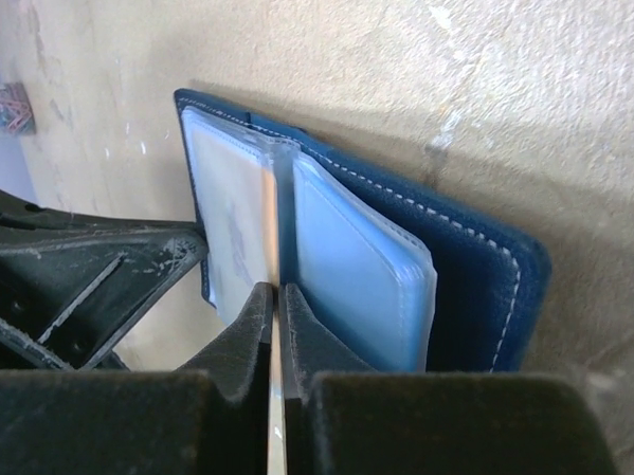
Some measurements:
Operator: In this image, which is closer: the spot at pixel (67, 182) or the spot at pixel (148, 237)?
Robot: the spot at pixel (148, 237)
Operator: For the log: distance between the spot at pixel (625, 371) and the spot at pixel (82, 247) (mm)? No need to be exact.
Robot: 177 millimetres
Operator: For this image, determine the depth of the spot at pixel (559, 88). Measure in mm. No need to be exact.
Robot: 85 millimetres
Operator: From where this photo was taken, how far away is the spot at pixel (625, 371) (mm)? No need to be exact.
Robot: 90 millimetres
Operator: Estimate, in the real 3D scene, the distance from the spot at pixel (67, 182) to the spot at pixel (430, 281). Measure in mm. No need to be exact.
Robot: 430 millimetres
